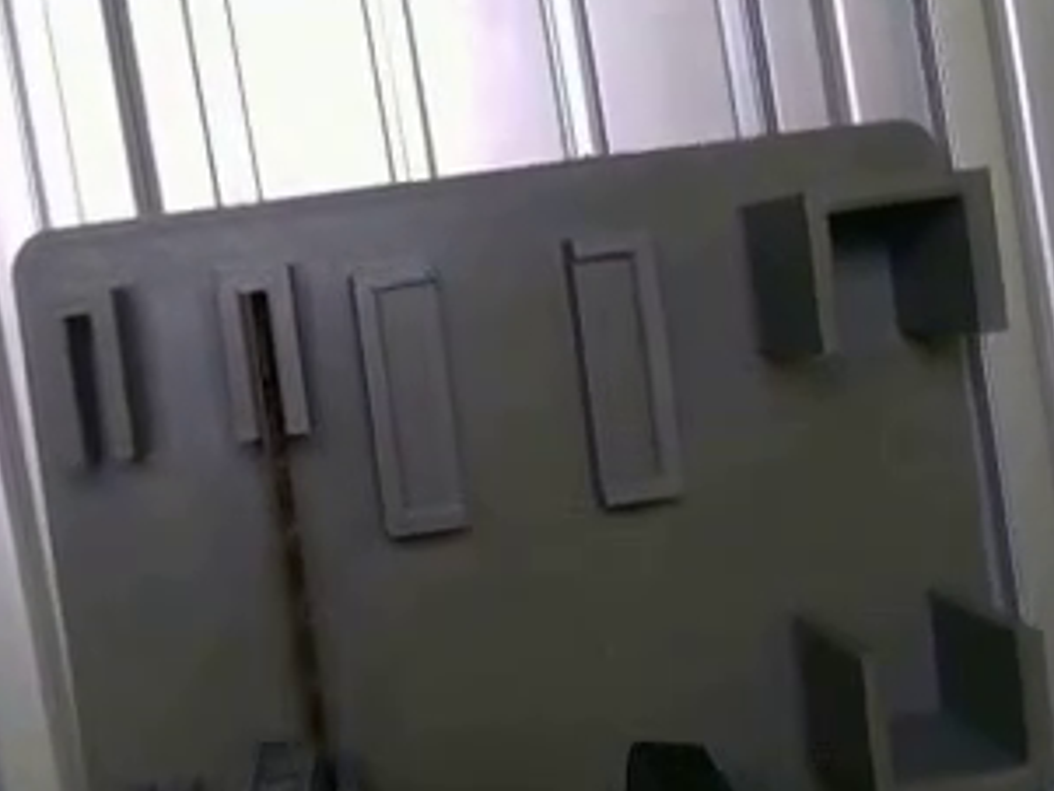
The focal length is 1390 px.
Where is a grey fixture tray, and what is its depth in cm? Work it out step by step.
Position in the image: (628, 418)
Opposite edges: (79, 709), (992, 589)
Apparent size = sqrt((992 - 79)^2 + (709 - 589)^2) = 921 px
Real size: about 20.6 cm
Distance from the camera = focal length * real size / apparent size = 1390 * 20.6 / 921 = 31.1 cm
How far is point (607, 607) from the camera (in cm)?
30.7
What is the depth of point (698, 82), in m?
0.31
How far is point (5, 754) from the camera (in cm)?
30.9
